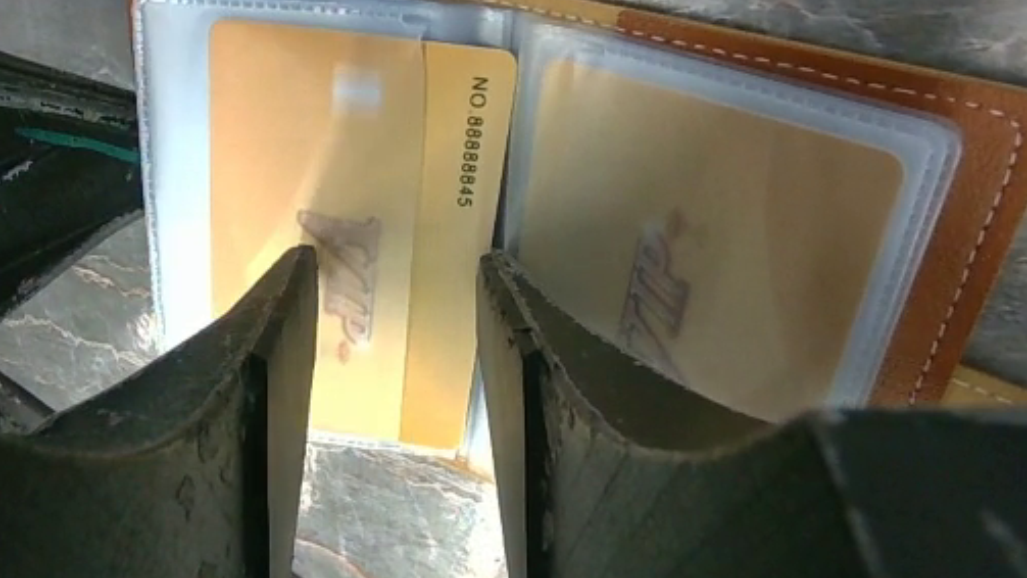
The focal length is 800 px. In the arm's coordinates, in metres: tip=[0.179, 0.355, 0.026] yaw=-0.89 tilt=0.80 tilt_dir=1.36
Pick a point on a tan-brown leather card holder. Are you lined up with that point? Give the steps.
Tan-brown leather card holder: at (993, 193)
Spot straight below the gripper: (401, 264)
Gap right in the image ≈ 0.088 m
Gap up in the image ≈ 0.026 m
Image right, in the arm's axes = (cos(yaw), sin(yaw)) = (cos(-0.89), sin(-0.89)) = (0.629, -0.777)
Image up, in the arm's axes = (-sin(yaw), cos(yaw)) = (0.777, 0.629)
Move = gap right × image right + gap up × image up = 0.088 × (0.629, -0.777) + 0.026 × (0.777, 0.629) = (0.076, -0.052) m
Target = tip + move = (0.179, 0.355) + (0.076, -0.052) = (0.255, 0.303) m
Distance to move = √(0.076² + (-0.052)²) = 0.092 m
Lined up (within 0.02 m)? 0.092 ≥ 0.02, so no
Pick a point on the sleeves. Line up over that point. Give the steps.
Sleeves: at (172, 193)
Spot straight below the gripper: (401, 264)
Gap right in the image ≈ -0.044 m
Gap up in the image ≈ 0.011 m
Image right, in the arm's axes = (cos(yaw), sin(yaw)) = (cos(-0.89), sin(-0.89)) = (0.629, -0.777)
Image up, in the arm's axes = (-sin(yaw), cos(yaw)) = (0.777, 0.629)
Move = gap right × image right + gap up × image up = -0.044 × (0.629, -0.777) + 0.011 × (0.777, 0.629) = (-0.019, 0.041) m
Target = tip + move = (0.179, 0.355) + (-0.019, 0.041) = (0.160, 0.396) m
Distance to move = √((-0.019)² + 0.041²) = 0.045 m
Lined up before the move (within 0.02 m)? 0.045 ≥ 0.02, so no
